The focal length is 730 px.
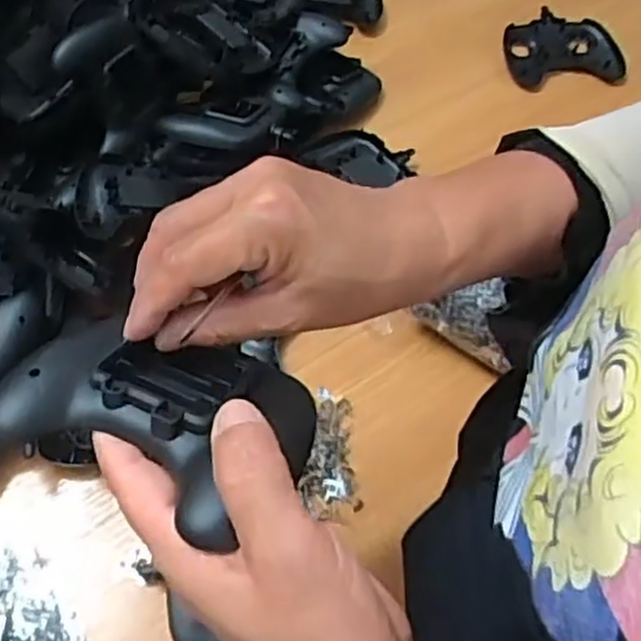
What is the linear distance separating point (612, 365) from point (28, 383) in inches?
8.16

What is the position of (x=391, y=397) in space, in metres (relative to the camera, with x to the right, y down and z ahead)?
(0.052, 0.057, 0.593)

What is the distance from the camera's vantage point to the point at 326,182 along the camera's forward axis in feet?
0.96

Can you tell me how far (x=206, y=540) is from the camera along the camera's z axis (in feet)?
0.80

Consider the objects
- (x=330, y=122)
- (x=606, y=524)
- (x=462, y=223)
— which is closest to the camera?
(x=606, y=524)

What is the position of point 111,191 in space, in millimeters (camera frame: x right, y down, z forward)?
(-177, -109, 585)

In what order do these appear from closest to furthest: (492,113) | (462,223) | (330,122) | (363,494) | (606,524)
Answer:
(606,524)
(462,223)
(363,494)
(330,122)
(492,113)

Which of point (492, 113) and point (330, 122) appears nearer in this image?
point (330, 122)

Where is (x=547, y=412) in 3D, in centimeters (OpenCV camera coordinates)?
(7.9, 3.1, 28.0)

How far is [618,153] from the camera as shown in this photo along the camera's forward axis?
0.35 metres

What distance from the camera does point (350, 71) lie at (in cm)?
76.4

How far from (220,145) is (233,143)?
0.038 ft

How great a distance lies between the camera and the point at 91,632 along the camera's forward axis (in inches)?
19.30

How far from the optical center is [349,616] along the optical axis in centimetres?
23.2

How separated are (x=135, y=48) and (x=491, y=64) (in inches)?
17.19

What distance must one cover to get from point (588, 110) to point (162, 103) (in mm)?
463

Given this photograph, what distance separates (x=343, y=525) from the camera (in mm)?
539

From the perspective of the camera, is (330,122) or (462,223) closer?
(462,223)

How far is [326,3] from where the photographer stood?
0.83 meters

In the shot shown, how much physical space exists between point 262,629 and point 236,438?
0.187 feet

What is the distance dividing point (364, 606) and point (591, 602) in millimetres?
64

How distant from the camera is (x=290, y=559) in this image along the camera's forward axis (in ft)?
0.76
